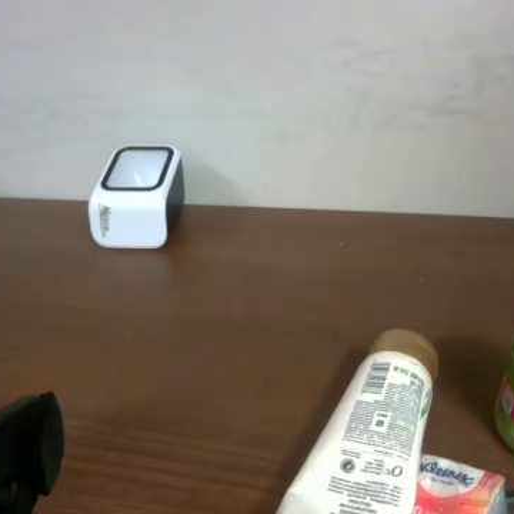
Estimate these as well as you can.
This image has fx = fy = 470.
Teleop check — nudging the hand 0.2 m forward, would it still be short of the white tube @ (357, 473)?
no
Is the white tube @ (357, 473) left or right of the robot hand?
right
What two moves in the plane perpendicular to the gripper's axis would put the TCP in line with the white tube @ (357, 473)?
0.040 m to the right, 0.128 m down
